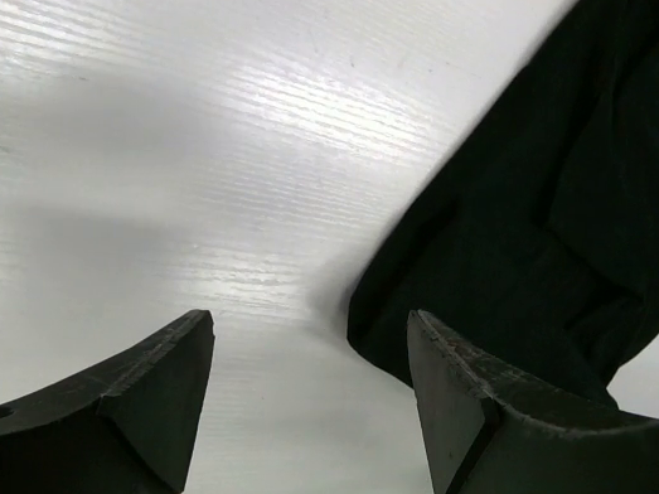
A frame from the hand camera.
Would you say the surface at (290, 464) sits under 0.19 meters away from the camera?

nope

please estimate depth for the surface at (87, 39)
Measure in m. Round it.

0.19 meters

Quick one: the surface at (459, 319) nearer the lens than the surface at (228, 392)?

nope

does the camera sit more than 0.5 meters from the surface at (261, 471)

nope

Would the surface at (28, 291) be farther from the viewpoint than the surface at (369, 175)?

nope

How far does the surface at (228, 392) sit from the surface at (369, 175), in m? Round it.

0.14 meters

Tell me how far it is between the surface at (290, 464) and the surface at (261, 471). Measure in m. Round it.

0.02 meters

